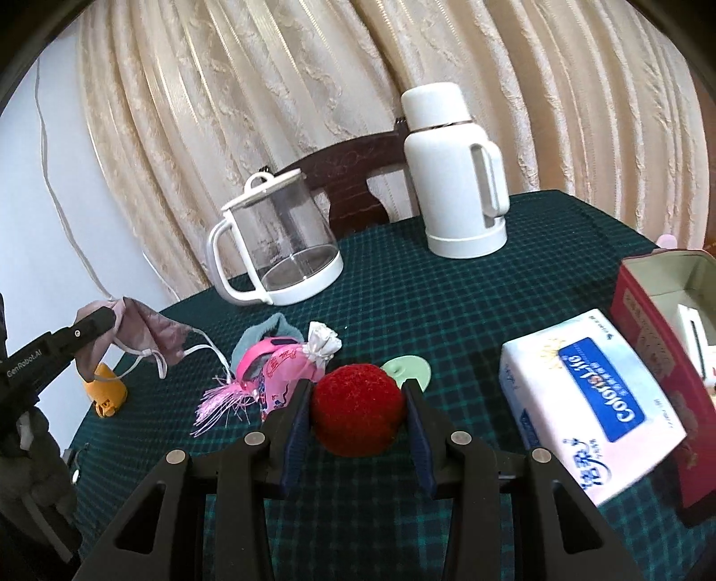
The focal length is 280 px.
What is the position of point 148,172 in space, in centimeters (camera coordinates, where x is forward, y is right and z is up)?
(55.5, -62.2, 42.1)

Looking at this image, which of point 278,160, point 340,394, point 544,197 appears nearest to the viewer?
point 340,394

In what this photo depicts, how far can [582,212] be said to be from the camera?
0.356 metres

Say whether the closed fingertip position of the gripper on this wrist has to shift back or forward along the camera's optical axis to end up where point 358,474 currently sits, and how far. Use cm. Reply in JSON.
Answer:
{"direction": "forward", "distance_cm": 4.7}

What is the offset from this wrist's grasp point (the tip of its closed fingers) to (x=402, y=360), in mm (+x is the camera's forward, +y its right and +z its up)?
(119, 39, -6)

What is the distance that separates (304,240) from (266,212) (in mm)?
71

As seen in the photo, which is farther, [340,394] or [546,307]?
[546,307]

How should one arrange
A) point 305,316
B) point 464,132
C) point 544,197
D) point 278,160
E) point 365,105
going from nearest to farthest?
point 464,132 → point 305,316 → point 544,197 → point 365,105 → point 278,160

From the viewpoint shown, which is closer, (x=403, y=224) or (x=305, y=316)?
(x=305, y=316)

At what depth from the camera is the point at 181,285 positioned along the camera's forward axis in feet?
2.549

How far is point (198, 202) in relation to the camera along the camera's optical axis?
63.1 centimetres

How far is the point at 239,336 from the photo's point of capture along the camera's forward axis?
40.0 cm

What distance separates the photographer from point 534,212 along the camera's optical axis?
0.410m

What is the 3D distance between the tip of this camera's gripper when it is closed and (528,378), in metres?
0.101

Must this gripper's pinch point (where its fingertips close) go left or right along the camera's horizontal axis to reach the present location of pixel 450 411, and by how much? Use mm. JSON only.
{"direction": "right", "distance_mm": 69}

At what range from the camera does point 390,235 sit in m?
0.508

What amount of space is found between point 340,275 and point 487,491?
409 mm

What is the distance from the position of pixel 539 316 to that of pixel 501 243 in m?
0.159

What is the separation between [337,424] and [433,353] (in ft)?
0.546

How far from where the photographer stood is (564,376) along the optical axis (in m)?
0.126

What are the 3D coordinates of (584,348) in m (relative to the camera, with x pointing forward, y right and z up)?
(0.131, 0.142, -0.021)

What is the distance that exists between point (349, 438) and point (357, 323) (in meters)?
0.227

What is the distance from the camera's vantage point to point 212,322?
47.5cm

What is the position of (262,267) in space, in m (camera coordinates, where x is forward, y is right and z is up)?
(0.388, -0.144, 0.070)

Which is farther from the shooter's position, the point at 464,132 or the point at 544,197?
the point at 544,197

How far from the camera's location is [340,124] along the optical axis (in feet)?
1.892

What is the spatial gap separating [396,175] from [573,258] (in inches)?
19.76
